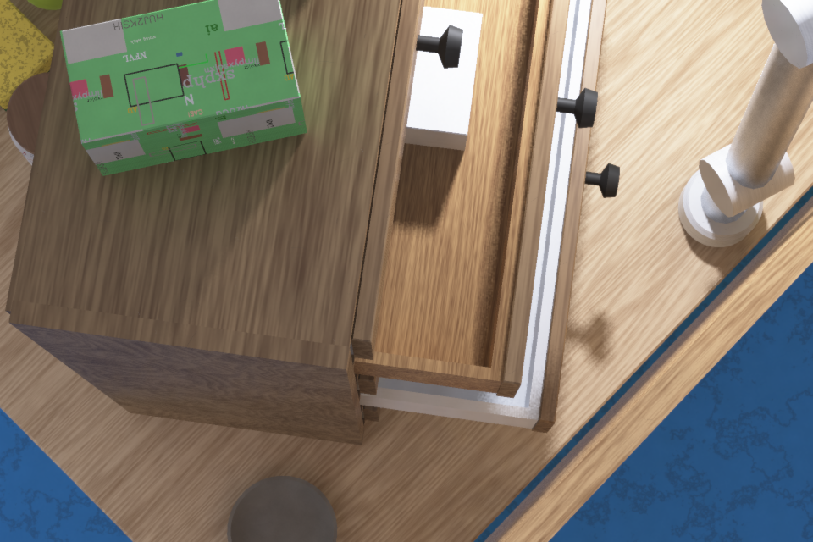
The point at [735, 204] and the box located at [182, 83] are 0.55 metres apart.
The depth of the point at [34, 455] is 2.29 metres.
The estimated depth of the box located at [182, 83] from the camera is 0.97 metres.
